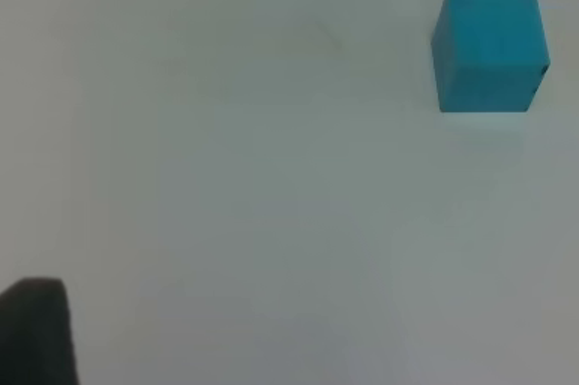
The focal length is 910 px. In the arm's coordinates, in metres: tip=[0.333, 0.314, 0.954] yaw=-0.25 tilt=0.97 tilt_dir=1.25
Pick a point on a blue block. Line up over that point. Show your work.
Blue block: at (491, 57)
Where the gripper would land: below the picture
Gap right in the picture ≈ 0.065 m
Gap up in the picture ≈ 0.156 m
Picture right, in the arm's axes = (cos(yaw), sin(yaw)) = (cos(-0.25), sin(-0.25)) = (0.969, -0.247)
Picture up, in the arm's axes = (-sin(yaw), cos(yaw)) = (0.247, 0.969)
Move = gap right × picture right + gap up × picture up = 0.065 × (0.969, -0.247) + 0.156 × (0.247, 0.969) = (0.102, 0.135) m
New position = tip + move = (0.333, 0.314) + (0.102, 0.135) = (0.435, 0.449) m
Distance to move = √(0.102² + 0.135²) = 0.169 m
Lined up before moving (within 0.02 m)? 0.169 ≥ 0.02, so no
